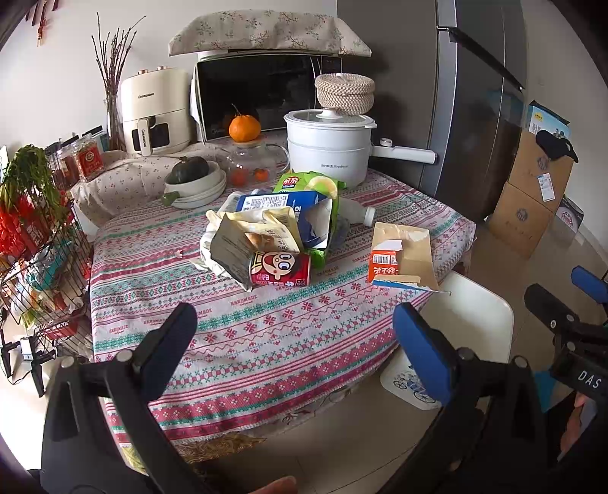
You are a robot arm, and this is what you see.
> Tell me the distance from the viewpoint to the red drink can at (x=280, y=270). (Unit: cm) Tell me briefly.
It's about 32.5 cm away.
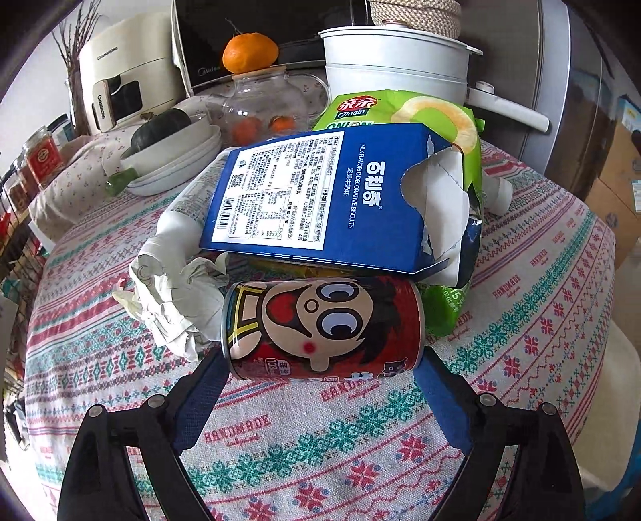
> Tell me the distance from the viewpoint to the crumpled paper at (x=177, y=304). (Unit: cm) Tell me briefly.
It's about 11.3 cm away.
